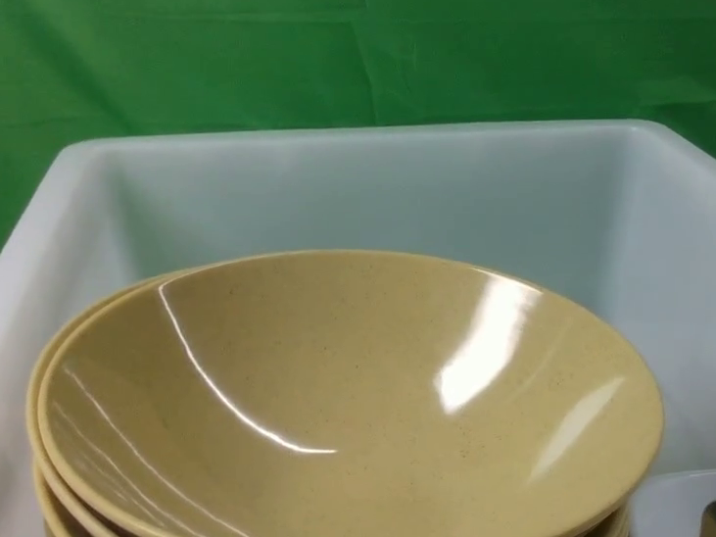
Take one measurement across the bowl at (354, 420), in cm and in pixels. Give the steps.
Physical span ≈ 20.4 cm
Opposite edges: (38, 425), (660, 425)
Apparent span = 660 - 38 = 622 px
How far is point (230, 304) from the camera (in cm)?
39.5
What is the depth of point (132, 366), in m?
0.353
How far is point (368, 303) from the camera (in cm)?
41.6
